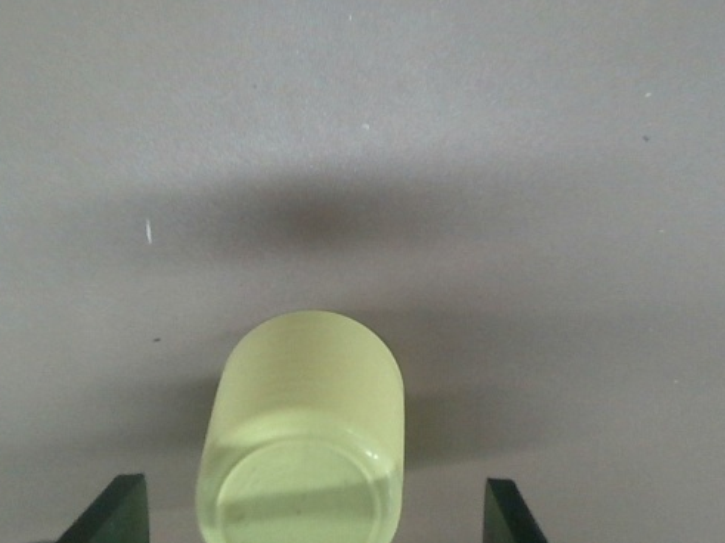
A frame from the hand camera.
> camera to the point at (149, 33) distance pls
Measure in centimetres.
approx. 21.1 cm
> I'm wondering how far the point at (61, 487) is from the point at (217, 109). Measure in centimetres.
approx. 16.8 cm
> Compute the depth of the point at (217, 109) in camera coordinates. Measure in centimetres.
approx. 21.6 cm
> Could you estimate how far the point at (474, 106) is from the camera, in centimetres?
approx. 22.0 cm
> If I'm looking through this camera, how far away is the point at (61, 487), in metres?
approx. 0.234 m
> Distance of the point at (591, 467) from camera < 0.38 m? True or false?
true
